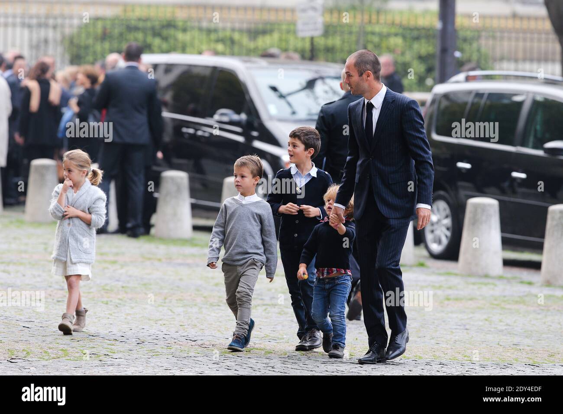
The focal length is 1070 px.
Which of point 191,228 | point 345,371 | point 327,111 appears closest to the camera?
point 345,371

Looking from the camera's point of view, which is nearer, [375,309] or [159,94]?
[375,309]

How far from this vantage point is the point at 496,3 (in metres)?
42.0

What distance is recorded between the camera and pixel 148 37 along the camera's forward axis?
2580 centimetres

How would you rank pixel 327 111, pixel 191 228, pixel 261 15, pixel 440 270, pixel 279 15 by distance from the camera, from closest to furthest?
1. pixel 327 111
2. pixel 440 270
3. pixel 191 228
4. pixel 261 15
5. pixel 279 15

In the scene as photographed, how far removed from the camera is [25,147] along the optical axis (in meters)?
15.5

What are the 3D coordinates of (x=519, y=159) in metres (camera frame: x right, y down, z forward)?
(2.56, -0.51, 11.56)

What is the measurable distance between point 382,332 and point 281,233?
960mm

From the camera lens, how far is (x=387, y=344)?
21.9 ft

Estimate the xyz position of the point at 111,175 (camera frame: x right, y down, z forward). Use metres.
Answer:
(-1.99, -0.37, 12.60)

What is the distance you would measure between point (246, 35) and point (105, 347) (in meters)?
22.4

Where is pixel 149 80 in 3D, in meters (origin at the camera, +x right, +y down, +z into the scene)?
(-1.54, -1.48, 12.59)

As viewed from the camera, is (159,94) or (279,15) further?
(279,15)

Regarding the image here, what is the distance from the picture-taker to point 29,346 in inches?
263

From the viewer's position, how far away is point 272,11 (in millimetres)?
33906

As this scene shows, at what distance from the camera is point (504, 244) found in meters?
11.9

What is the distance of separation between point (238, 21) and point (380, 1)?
46.6 ft

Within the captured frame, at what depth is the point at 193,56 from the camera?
14.1 m

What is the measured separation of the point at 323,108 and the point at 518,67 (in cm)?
2353

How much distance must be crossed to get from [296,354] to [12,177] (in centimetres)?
1068

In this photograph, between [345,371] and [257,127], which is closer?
[345,371]

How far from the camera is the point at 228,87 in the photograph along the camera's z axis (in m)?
13.4
